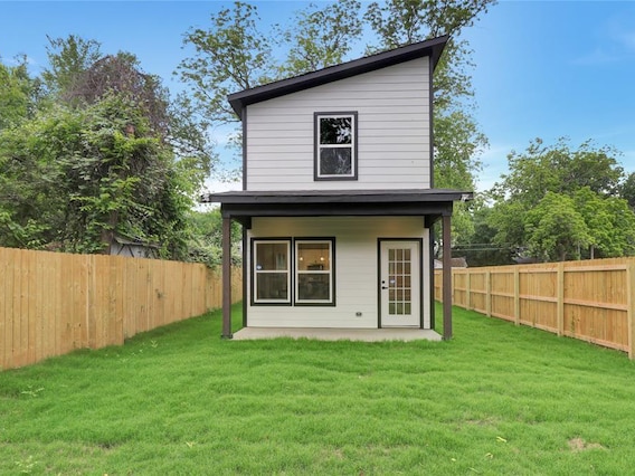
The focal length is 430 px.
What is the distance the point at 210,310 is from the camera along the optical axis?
47.4ft

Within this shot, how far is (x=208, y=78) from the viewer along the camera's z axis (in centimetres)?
1915

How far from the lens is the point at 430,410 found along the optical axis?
415 cm

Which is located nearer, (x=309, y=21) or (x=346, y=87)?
(x=346, y=87)

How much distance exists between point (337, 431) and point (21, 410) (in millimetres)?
3238

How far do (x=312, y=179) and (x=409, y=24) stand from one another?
40.8 ft

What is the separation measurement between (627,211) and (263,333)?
31.5m

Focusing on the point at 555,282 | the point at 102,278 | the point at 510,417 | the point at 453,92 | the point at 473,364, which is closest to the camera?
the point at 510,417

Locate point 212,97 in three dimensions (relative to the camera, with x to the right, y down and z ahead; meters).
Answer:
(-4.65, -6.26, 19.19)

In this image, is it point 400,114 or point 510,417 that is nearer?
point 510,417

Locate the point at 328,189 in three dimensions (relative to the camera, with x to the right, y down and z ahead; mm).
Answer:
(243, -1094, 9591)

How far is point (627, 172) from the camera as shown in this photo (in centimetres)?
4218

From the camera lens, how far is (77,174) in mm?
11020

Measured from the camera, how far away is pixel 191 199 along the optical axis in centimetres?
1373

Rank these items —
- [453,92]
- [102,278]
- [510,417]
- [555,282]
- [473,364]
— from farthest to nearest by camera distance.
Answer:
[453,92]
[555,282]
[102,278]
[473,364]
[510,417]

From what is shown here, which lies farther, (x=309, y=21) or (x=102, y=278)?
(x=309, y=21)

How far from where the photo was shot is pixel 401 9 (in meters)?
18.1

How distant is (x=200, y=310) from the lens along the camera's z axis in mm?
13317

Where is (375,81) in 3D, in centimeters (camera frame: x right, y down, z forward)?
(131, -356, 964)

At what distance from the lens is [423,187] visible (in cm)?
937

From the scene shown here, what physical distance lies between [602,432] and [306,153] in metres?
7.58

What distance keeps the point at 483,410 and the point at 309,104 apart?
759cm

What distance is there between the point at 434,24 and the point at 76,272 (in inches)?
676
